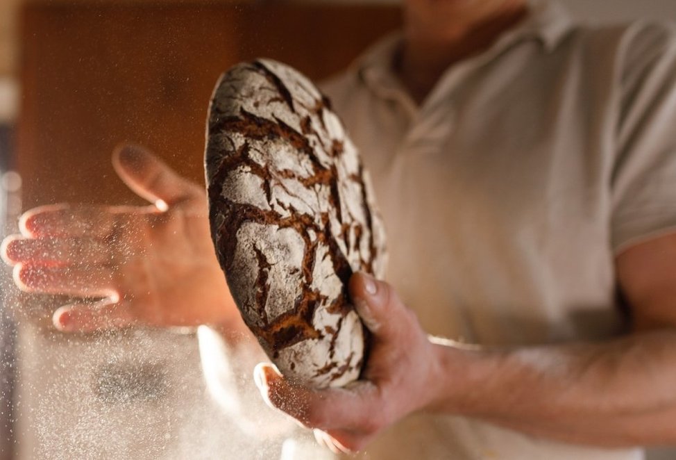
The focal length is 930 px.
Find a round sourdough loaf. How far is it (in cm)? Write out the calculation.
Position in the image: (291, 220)
Endpoints: (258, 62), (327, 384)
Apparent span = sqrt((327 - 258)^2 + (384 - 62)^2) = 329 px
Actual span: about 26.0 cm
Distance = focal length * actual span / apparent span = 930 * 26.0 / 329 = 73.5 cm
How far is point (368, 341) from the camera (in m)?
0.831
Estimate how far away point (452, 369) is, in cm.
98.0
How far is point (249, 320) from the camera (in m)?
0.697
